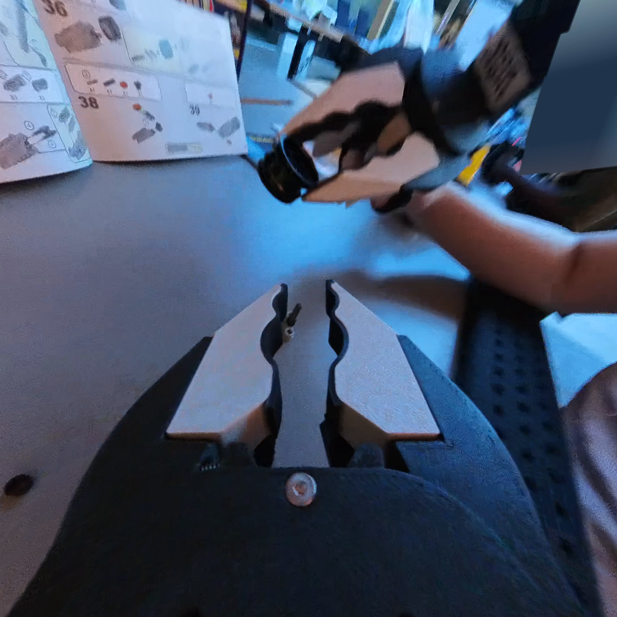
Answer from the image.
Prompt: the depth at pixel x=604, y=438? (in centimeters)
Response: The estimated depth of pixel x=604, y=438 from the camera is 23.3 centimeters.

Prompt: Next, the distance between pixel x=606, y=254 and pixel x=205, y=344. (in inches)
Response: The real-world distance between pixel x=606, y=254 and pixel x=205, y=344 is approximately 16.9 inches.

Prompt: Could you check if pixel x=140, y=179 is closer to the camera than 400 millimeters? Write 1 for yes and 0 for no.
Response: 1

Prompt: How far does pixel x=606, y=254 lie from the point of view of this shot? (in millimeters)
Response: The depth of pixel x=606, y=254 is 292 millimeters.

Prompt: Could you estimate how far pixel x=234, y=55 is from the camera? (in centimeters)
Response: Pixel x=234, y=55 is at a depth of 31.7 centimeters.

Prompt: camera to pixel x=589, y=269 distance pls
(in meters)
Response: Relative to the camera, pixel x=589, y=269 sits at a depth of 0.300 meters.

